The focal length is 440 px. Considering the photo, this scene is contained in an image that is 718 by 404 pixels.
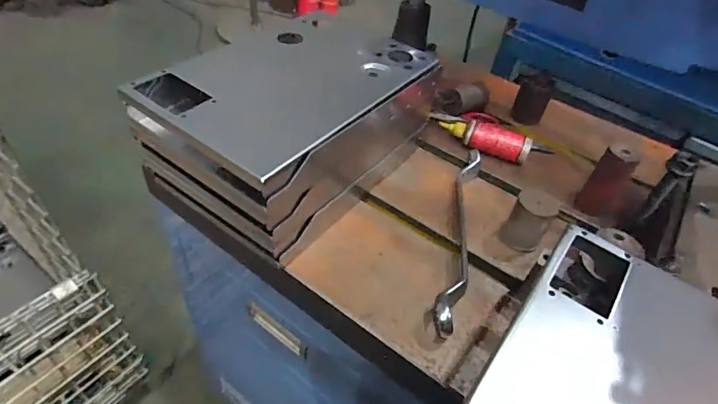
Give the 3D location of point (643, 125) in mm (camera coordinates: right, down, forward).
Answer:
(754, -202, 1153)

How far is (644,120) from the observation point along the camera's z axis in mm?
1145

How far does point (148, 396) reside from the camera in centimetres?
112.4

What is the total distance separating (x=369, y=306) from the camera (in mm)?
452

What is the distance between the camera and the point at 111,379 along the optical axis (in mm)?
942

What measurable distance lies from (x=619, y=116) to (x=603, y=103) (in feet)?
0.186

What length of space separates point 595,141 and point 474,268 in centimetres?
38.3

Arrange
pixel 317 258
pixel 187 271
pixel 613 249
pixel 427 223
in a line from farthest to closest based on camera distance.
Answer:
pixel 187 271
pixel 427 223
pixel 317 258
pixel 613 249

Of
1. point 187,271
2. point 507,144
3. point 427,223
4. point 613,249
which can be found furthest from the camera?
point 187,271

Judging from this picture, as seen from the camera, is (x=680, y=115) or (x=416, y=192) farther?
(x=680, y=115)

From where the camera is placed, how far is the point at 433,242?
1.680ft

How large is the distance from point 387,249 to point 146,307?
1.061 metres

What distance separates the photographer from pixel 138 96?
43.7 cm

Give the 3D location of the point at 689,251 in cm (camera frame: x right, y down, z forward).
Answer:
(32.9, 4.9, 43.4)

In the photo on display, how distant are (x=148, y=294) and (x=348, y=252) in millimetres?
1035

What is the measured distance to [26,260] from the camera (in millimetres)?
1104

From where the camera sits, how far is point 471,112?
0.699 meters

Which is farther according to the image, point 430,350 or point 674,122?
point 674,122

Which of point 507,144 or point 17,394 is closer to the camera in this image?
point 507,144

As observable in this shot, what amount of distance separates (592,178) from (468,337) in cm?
28.9

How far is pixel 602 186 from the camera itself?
562 millimetres

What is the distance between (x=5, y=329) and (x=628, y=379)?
0.858 metres

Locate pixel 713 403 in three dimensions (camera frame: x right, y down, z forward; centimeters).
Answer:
(22.5, 12.8, 27.6)
